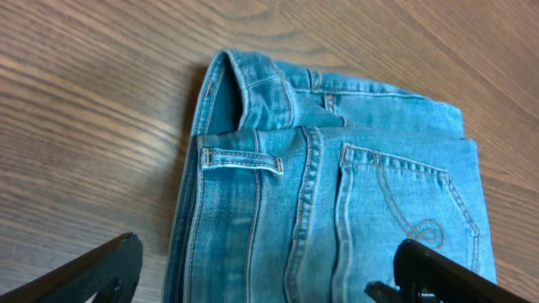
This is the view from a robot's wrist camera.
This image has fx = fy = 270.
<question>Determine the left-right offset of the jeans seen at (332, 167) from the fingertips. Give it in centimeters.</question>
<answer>4.4cm to the right, approximately.</answer>
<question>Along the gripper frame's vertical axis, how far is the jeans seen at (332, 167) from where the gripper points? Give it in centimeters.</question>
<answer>You'd move 2.3cm down.</answer>
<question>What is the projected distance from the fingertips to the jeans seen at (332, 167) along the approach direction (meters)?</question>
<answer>Approx. 0.099m.</answer>
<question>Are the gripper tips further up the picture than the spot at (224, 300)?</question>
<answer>Yes.</answer>
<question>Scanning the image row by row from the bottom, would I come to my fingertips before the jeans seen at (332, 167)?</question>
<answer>Yes.</answer>
